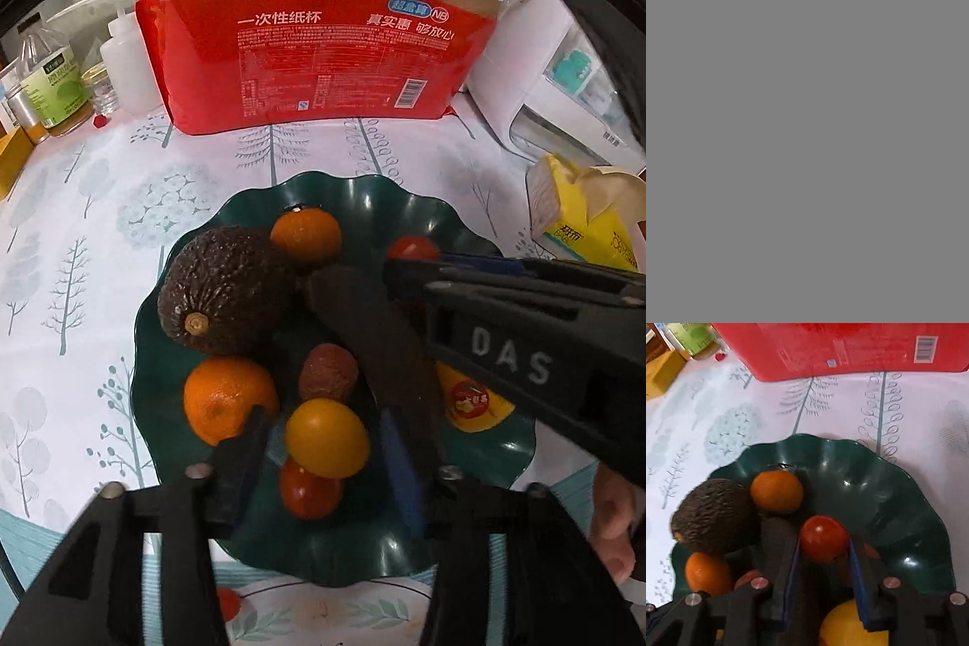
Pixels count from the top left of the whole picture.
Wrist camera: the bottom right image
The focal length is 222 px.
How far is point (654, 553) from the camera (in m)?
0.21
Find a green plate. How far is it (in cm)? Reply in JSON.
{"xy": [896, 495], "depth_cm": 15.3}
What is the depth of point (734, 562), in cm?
17.4
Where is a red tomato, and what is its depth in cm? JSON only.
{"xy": [824, 538], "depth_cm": 11.5}
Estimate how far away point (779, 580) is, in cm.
8.8
